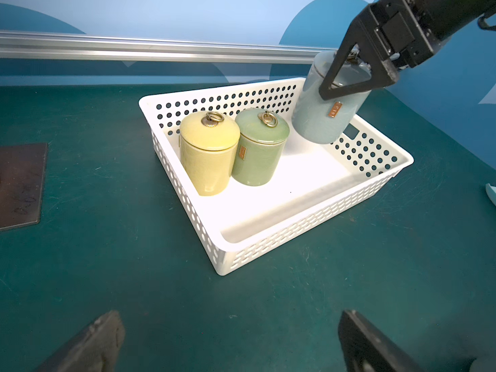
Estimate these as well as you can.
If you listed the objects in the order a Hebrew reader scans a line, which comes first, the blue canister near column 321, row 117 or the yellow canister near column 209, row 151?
the blue canister

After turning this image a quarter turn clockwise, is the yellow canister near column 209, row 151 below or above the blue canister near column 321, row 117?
above

